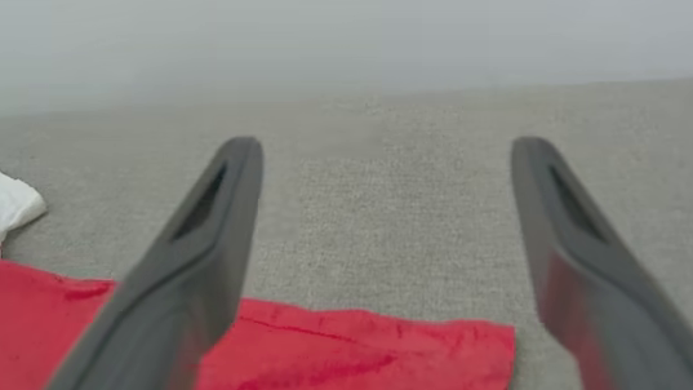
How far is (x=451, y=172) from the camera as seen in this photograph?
372 millimetres

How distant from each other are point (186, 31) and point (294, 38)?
0.387ft

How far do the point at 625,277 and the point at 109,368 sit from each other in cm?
6.0

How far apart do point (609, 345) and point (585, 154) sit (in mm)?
317

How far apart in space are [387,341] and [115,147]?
0.927 ft

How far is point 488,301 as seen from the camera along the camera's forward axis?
29.4 centimetres

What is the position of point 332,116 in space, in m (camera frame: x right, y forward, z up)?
(-0.010, 0.456, 0.057)

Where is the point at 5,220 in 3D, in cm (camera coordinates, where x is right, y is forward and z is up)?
(-21.2, 40.6, -1.5)

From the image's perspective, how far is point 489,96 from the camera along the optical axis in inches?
17.46

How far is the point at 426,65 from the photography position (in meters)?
0.635

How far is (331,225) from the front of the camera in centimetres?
35.2

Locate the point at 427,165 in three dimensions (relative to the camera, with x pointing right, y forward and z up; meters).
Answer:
(0.049, 0.381, 0.018)

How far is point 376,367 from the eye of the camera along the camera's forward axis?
0.276m

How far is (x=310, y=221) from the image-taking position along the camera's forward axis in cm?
35.8

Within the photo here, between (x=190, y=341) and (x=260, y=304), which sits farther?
(x=260, y=304)

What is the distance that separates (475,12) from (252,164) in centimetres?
53.5

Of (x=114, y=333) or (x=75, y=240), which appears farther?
(x=75, y=240)

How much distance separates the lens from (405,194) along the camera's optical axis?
1.191 ft

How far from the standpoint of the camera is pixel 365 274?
1.049 feet

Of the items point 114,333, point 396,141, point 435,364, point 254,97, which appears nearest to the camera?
point 114,333

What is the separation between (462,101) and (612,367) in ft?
1.262

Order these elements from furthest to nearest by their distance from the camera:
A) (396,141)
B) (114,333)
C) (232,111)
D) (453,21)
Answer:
(453,21)
(232,111)
(396,141)
(114,333)
